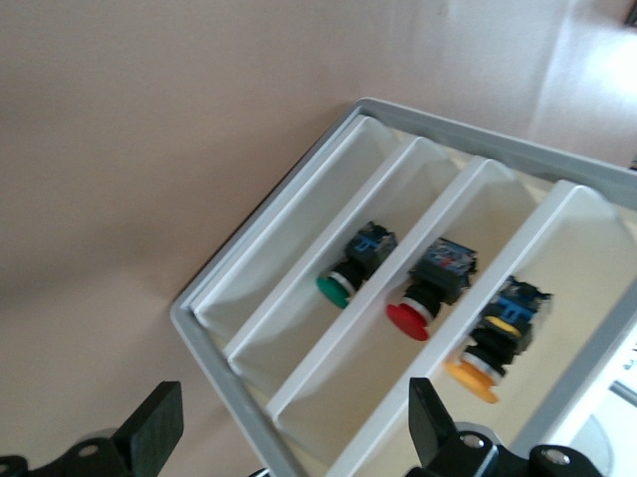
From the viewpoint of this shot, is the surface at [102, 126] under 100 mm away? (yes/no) No
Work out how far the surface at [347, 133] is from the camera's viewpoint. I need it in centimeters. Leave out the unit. 37.5
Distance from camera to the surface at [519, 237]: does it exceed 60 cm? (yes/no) No
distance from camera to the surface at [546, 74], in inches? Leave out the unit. 23.4
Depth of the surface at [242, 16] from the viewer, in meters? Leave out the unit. 0.283
